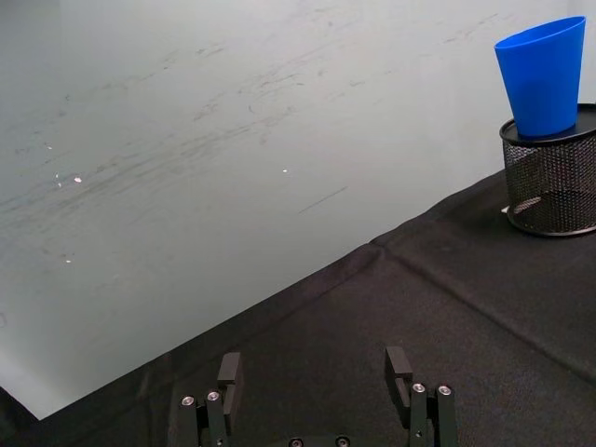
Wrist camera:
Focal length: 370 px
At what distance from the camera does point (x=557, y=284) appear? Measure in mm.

Depth: 296 mm.

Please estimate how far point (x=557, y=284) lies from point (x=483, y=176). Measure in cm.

I get 62.6 cm.

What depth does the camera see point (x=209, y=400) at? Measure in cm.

I'd say 14.7 cm.

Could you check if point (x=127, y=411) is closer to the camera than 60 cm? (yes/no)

yes

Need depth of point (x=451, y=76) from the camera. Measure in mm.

About 754 mm from the camera.

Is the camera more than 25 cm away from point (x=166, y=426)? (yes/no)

yes

